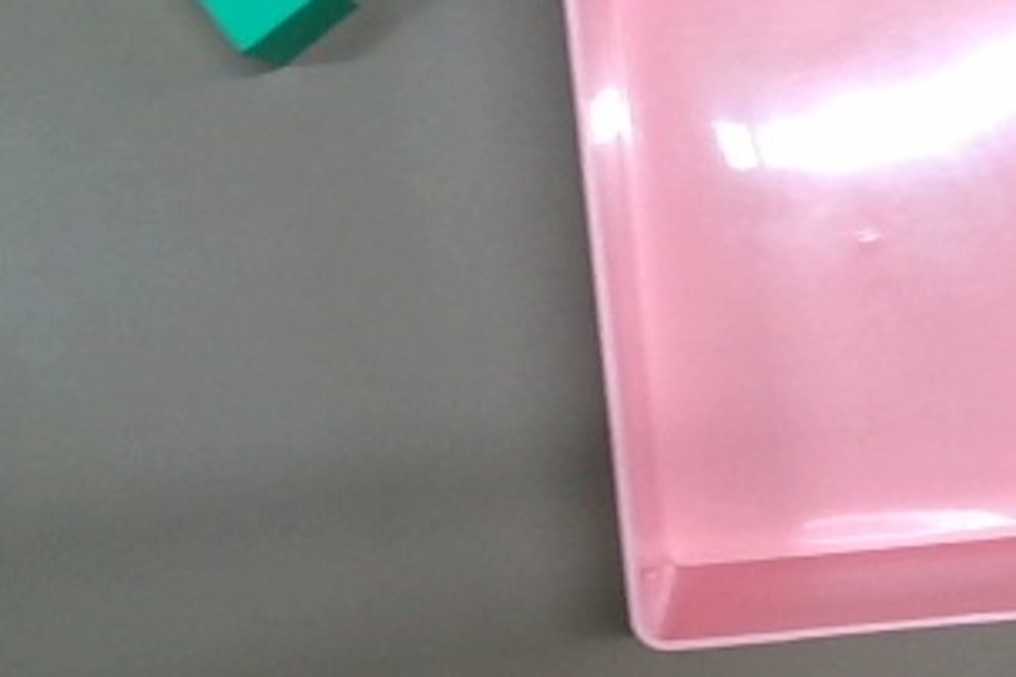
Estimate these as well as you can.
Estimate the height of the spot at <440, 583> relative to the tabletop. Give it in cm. 0.0
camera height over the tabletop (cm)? 62.3
